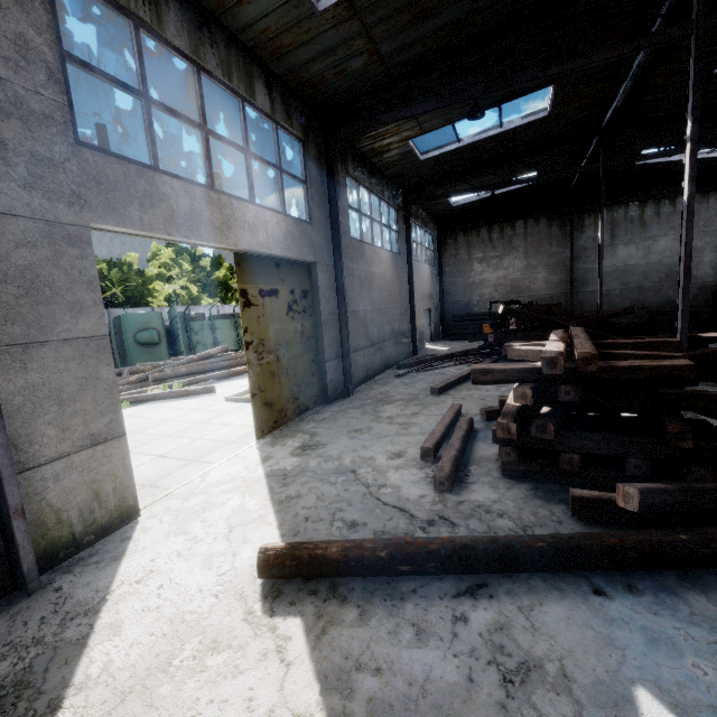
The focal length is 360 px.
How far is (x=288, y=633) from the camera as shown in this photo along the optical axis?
9.75ft

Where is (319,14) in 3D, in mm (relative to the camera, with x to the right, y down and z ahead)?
(-716, -6377, 6637)

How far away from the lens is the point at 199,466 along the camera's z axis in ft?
22.1

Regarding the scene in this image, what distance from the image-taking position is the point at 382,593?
3.31 m

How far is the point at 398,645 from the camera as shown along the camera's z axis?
2791 millimetres

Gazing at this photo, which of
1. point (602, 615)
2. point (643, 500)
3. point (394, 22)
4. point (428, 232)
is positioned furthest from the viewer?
point (428, 232)

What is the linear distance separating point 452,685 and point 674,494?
9.39ft

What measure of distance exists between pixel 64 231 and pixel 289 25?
592 cm

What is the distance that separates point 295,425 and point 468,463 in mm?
4202

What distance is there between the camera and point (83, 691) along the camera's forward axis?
2.63 meters

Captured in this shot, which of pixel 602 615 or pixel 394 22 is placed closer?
pixel 602 615

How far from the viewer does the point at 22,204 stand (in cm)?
381

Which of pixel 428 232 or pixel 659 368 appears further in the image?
pixel 428 232

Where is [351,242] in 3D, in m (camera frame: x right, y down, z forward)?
(-0.23, -3.73, 11.52)

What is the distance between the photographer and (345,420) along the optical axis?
27.8 feet

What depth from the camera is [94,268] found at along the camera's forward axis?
446 centimetres

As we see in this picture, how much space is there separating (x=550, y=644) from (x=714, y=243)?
2543cm

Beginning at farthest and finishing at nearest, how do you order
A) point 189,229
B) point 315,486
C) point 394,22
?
point 394,22 > point 189,229 > point 315,486

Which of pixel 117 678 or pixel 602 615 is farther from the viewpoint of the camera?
pixel 602 615

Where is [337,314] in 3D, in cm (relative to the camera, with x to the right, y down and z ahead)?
(-61, -130, 1057)

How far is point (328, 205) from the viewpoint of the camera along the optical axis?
10.2 metres

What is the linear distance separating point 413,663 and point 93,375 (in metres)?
4.57

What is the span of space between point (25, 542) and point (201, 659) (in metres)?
2.30
